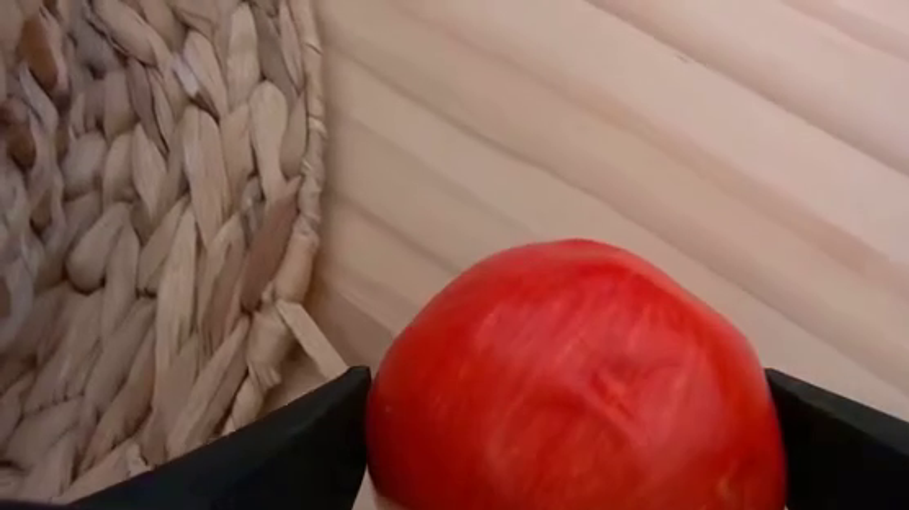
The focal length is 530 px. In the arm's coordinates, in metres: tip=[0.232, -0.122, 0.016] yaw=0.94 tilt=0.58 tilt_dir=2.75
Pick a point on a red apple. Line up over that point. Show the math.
Red apple: pixel (571, 407)
Going straight down, the gripper lands at: (569, 387)
Offset right in the picture ≈ 0.002 m
Offset up in the picture ≈ -0.003 m
Picture right, in the arm's axes = (cos(yaw), sin(yaw)) = (cos(0.94), sin(0.94)) = (0.590, 0.808)
Picture up, in the arm's axes = (-sin(yaw), cos(yaw)) = (-0.808, 0.590)
Move = offset right × picture right + offset up × picture up = 0.002 × (0.590, 0.808) + (-0.003) × (-0.808, 0.590) = (0.004, 0.000) m
New position = tip + move = (0.232, -0.122) + (0.004, 0.000) = (0.236, -0.122) m
Distance to move = √(0.004² + 0.000²) = 0.004 m
Lined up before the move (within 0.02 m)? 0.004 < 0.02, so yes
